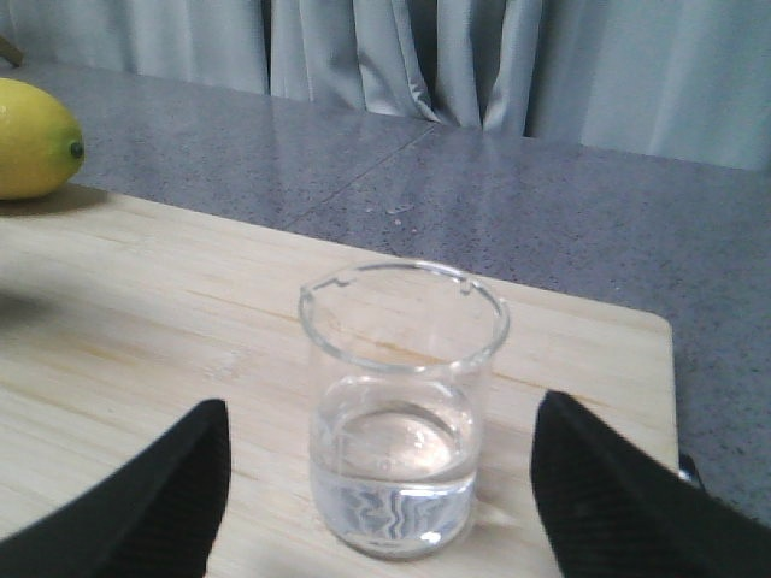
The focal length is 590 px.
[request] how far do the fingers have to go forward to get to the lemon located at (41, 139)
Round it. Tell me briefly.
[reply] The lemon located at (41, 139): 0.21m.
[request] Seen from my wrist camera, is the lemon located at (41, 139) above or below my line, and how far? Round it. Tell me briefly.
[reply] 0.03m up in the tool frame.
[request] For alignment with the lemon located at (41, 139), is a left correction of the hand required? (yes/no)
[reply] Yes
